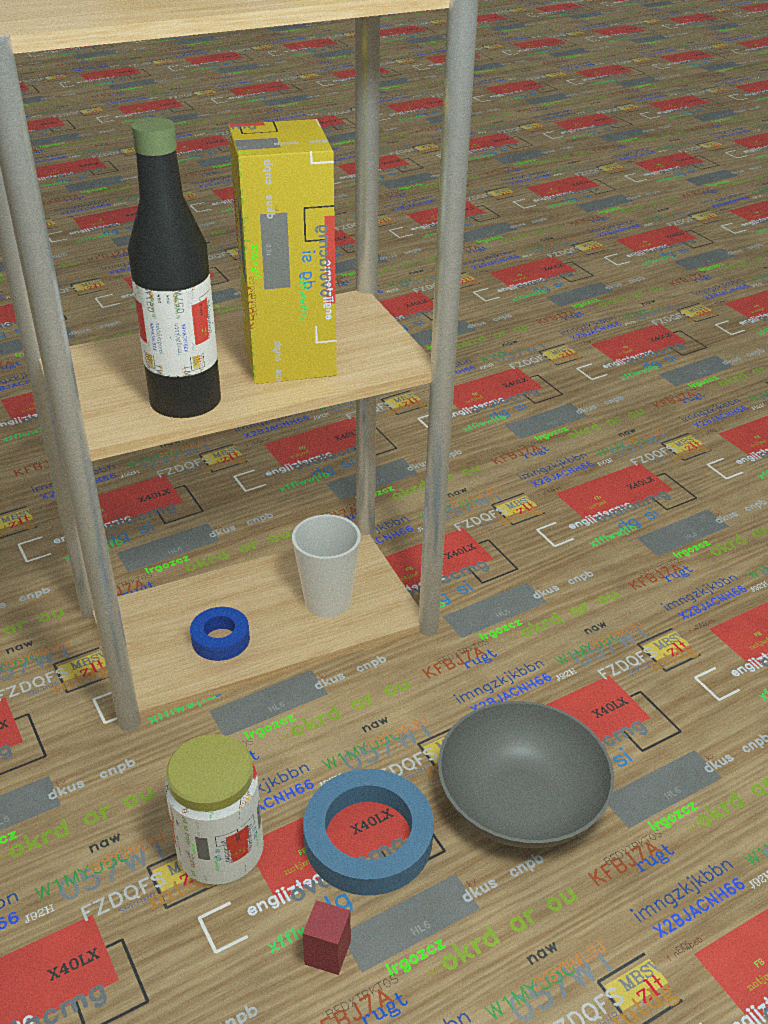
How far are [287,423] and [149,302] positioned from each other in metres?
0.63

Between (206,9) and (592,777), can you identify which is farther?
(592,777)

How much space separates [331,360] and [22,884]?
51.6 centimetres

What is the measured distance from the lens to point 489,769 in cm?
100.9

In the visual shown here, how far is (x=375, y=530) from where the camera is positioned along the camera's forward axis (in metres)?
1.29

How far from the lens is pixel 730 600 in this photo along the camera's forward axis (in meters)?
1.20

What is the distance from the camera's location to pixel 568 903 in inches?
35.75

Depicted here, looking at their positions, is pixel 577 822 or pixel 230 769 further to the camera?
pixel 577 822

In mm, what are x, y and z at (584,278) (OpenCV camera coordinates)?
(335, -390, 1810)

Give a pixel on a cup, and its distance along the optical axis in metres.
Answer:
(326, 573), 1.106 metres

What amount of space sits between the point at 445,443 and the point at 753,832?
0.44 metres

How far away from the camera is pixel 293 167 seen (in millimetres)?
826

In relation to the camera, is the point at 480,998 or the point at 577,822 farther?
the point at 577,822

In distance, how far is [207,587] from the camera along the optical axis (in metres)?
1.19

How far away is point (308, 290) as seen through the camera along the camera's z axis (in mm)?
892

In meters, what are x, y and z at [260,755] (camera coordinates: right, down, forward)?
(-0.117, 0.230, 1.025)

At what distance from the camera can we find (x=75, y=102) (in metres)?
2.46

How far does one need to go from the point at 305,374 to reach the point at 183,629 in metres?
0.34
